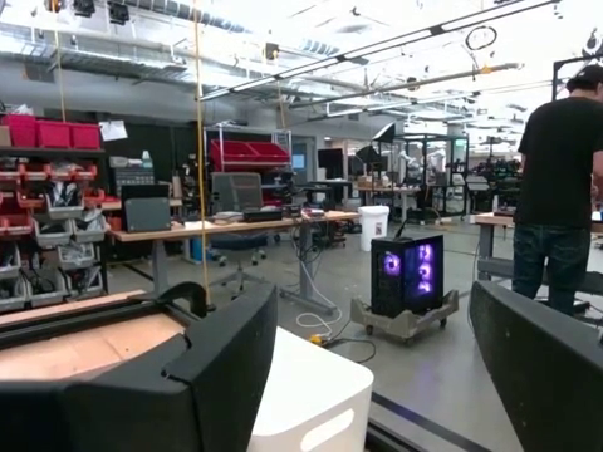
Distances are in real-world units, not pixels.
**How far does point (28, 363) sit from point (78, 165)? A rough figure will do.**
171 centimeters

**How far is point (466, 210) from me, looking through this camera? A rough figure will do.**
454 centimeters

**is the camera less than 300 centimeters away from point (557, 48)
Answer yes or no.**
No

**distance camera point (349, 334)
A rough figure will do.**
239 centimeters

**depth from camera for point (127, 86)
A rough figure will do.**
450 centimeters

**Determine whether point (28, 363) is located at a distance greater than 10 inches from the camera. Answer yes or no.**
Yes

